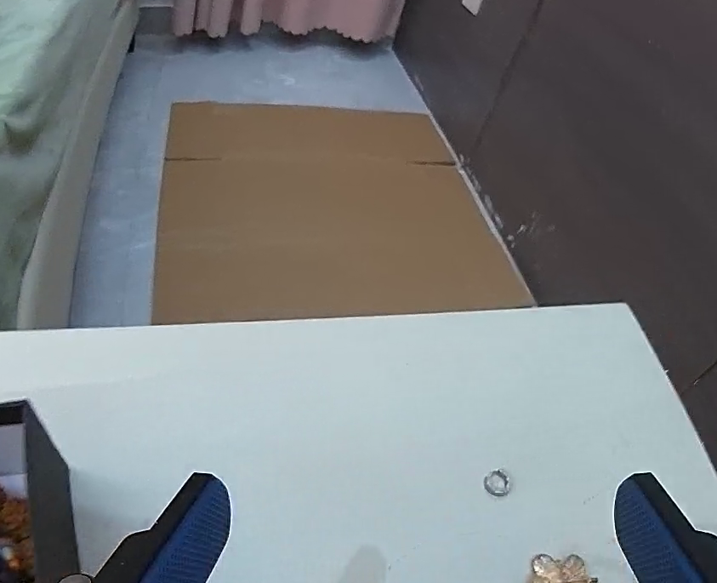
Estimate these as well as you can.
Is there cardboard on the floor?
Yes, a flat piece of cardboard is lying on the floor.
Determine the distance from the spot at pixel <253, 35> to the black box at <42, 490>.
1638mm
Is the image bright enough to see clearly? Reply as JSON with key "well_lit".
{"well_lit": true}
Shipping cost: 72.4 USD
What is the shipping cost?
The shipping cost is 72.4 USD.
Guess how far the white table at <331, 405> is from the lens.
245mm
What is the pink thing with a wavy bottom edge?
A curtain
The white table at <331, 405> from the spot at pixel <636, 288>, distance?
652mm
